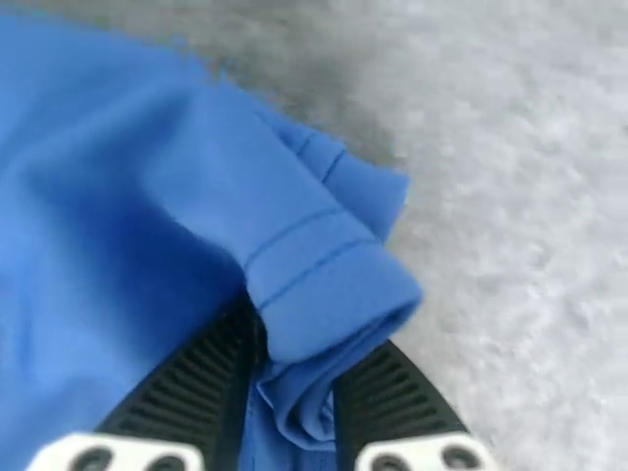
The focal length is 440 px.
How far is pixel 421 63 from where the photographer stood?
108mm

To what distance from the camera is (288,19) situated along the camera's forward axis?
0.11 metres

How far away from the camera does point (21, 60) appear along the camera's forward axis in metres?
0.10

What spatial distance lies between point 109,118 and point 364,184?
59 millimetres

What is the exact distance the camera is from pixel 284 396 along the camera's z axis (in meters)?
0.10

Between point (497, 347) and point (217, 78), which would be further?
point (497, 347)

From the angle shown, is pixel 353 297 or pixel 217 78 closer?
pixel 353 297

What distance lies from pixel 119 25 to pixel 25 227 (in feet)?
0.18

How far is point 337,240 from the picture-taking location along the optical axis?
0.09 m

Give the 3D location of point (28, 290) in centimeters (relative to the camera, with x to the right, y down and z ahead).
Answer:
(-7.3, 1.4, 10.9)

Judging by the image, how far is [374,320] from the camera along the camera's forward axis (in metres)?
0.09

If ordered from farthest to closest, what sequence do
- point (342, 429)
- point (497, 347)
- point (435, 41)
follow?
point (497, 347) → point (435, 41) → point (342, 429)

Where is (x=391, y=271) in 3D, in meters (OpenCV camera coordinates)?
(0.014, 0.007, 0.091)

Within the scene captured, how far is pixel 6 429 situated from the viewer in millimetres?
129

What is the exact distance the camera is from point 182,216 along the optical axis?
0.10 meters

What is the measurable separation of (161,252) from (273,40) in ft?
0.19

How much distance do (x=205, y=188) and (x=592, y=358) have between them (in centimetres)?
12.3

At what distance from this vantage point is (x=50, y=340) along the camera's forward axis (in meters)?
0.11

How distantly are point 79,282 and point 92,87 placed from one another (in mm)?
45

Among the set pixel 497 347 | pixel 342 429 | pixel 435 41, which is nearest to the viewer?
pixel 342 429

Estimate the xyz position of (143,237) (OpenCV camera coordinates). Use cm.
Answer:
(-4.3, 0.0, 10.7)

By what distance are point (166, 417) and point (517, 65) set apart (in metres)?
0.11
